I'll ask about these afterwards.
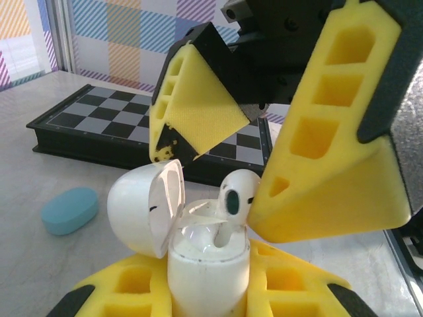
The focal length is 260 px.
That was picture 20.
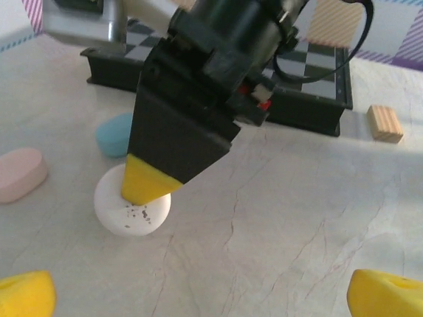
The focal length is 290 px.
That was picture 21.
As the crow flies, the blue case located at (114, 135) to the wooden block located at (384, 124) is 32.5 centimetres.
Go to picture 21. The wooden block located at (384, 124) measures 3.5 centimetres across.
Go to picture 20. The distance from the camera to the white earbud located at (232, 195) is 7.0 centimetres.
